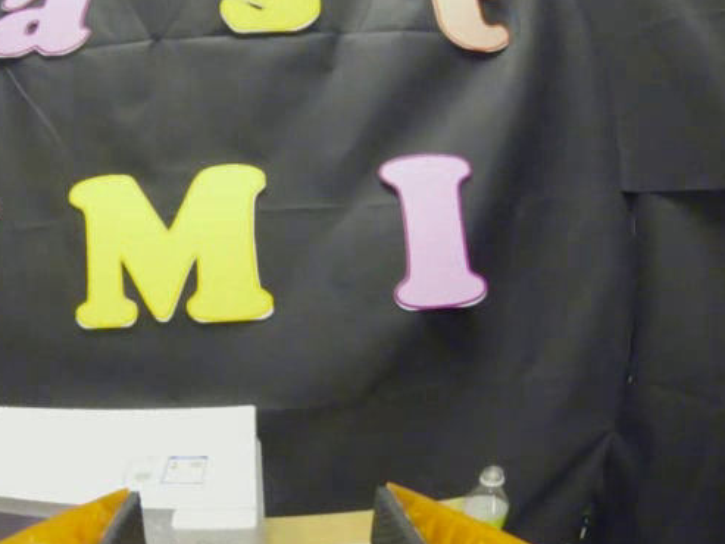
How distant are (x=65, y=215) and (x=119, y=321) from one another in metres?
0.244

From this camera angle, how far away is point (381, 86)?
0.819m

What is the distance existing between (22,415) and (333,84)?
0.827m

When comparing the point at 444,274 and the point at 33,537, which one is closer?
the point at 33,537

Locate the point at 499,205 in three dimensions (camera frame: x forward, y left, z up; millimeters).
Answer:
(858, -262, 143)

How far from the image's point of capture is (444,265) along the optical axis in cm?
84.6

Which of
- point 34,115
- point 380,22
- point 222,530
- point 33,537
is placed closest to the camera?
point 33,537

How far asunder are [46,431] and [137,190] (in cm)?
48.8

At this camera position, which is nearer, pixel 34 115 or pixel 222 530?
pixel 222 530

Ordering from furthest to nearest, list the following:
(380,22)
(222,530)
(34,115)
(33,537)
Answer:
1. (380,22)
2. (34,115)
3. (222,530)
4. (33,537)

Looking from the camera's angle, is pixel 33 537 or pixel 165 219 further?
pixel 165 219

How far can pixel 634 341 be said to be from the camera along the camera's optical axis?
920mm

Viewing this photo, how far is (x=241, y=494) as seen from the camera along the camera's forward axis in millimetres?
405

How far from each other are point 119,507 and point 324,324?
2.313ft

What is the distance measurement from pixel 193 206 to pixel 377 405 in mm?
522

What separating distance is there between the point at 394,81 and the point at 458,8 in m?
0.276

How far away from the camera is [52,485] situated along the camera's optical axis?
0.361 m

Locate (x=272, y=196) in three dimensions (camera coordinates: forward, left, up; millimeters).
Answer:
(802, 152, 151)

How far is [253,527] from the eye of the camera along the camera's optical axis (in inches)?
13.99

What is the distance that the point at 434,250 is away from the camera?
0.842m

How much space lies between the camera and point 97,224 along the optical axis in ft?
2.394

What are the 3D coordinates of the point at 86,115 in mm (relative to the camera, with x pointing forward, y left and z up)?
(705, 477, 341)

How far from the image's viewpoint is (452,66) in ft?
2.774
